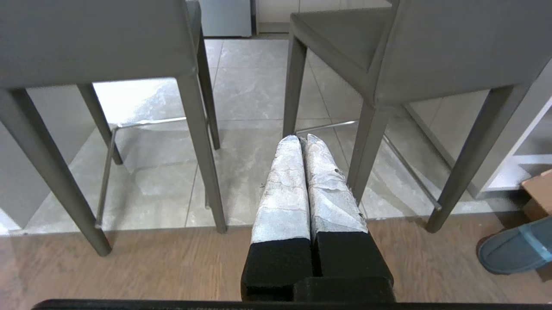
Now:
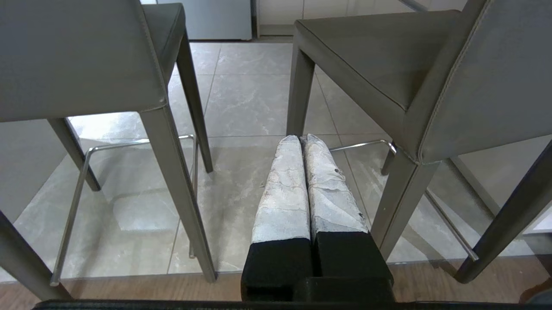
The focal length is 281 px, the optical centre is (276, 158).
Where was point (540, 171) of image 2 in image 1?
[479, 127]
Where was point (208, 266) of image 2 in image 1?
[221, 220]
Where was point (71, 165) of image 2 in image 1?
[95, 143]
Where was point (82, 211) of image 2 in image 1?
[108, 180]
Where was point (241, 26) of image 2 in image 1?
[242, 24]
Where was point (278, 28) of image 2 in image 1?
[276, 25]
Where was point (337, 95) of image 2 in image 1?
[330, 85]
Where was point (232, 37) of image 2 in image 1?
[234, 34]
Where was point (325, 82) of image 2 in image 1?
[319, 74]
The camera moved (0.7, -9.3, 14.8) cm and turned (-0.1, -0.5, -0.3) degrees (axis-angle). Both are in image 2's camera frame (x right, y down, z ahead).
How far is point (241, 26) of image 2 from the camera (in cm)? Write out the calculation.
In image 1: (242, 24)
Lens distortion: small
Without the rotation = (242, 24) rotated by (0.1, 0.5, 0.3) degrees = (245, 23)
Disparity in x = 245 - 241 = 4 px, too small to triangulate
Depth by eye ≈ 191.5 cm
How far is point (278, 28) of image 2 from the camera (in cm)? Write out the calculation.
In image 1: (276, 25)
Lens distortion: small
Without the rotation = (276, 25) rotated by (0.1, 0.5, 0.3) degrees = (279, 24)
Disparity in y = 24 - 28 = -4 px, too small to triangulate
Depth by eye ≈ 202.4 cm
